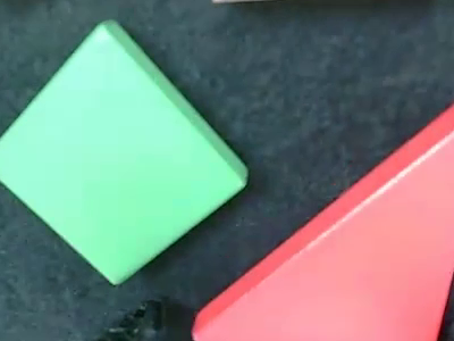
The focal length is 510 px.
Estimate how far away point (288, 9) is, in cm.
8.6
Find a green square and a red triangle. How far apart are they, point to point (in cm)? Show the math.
Green square: at (115, 166), depth ~ 9.4 cm
Red triangle: at (356, 310), depth ~ 10.7 cm
Offset across the image ~ 5.6 cm
Depth offset = 10.7 - 9.4 = 1.3 cm
Total distance = sqrt(offset across the image**2 + depth offset**2) = sqrt(5.6**2 + 1.3**2) = 5.7 cm
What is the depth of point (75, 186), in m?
0.10
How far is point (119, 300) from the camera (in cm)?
12.4
